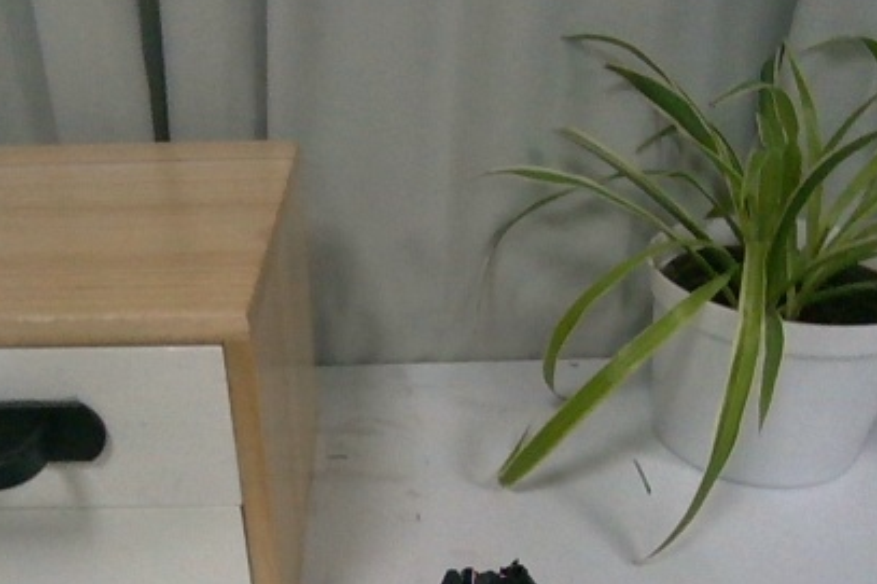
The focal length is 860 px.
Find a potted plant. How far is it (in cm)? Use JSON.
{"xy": [778, 266], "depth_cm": 51.0}
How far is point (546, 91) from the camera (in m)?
0.579
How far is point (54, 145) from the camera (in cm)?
58.7
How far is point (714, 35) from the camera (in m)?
0.567
